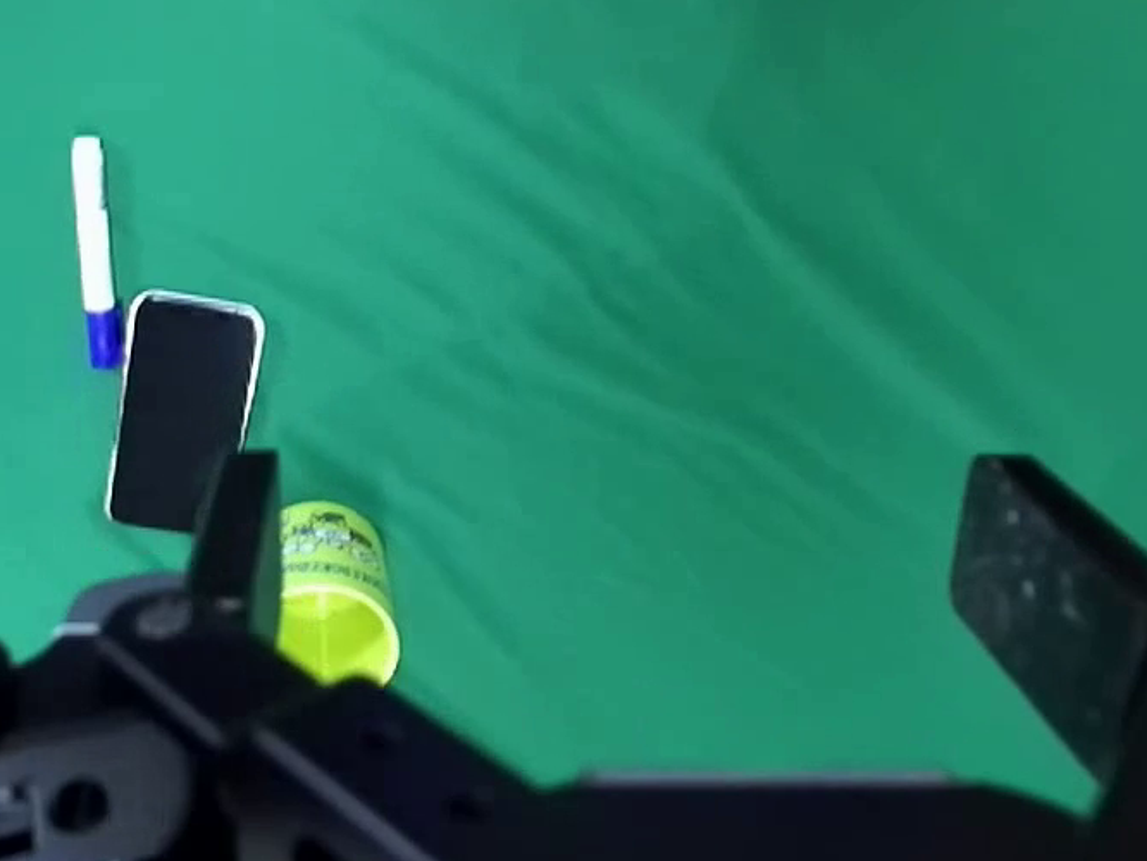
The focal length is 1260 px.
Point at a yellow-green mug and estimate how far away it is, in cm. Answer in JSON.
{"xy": [334, 625], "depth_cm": 75.0}
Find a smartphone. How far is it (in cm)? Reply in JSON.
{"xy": [197, 333], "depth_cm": 71.3}
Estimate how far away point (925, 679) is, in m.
0.86
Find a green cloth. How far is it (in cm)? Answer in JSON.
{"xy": [755, 166], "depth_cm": 70.7}
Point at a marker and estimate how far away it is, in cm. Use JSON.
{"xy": [97, 278], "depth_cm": 69.4}
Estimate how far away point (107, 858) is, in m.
0.12
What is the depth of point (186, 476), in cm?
74.7
